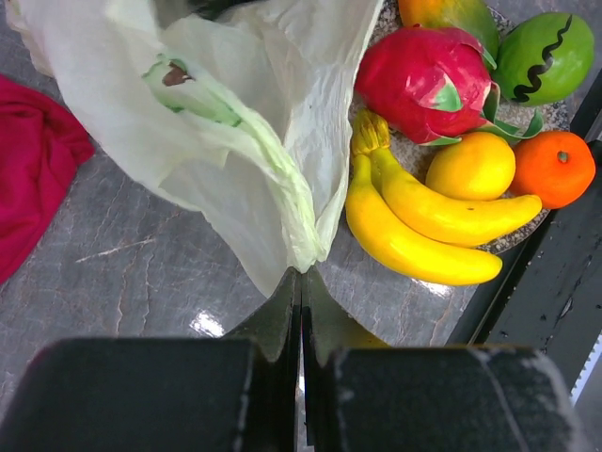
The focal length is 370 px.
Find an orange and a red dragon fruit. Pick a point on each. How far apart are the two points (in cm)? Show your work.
Orange: pixel (555, 160), depth ≈ 33.0 cm
Red dragon fruit: pixel (423, 77), depth ≈ 27.6 cm
Difference across the image ≈ 14.6 cm
Depth difference = 33.0 - 27.6 = 5.4 cm
Distance = √(difference across the image² + depth difference²) = √(14.6² + 5.4²) = 15.6 cm
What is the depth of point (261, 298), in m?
0.34
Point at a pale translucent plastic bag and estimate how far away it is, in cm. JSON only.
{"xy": [247, 151], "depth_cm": 12.4}
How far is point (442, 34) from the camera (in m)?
0.29
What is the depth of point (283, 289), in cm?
11.5
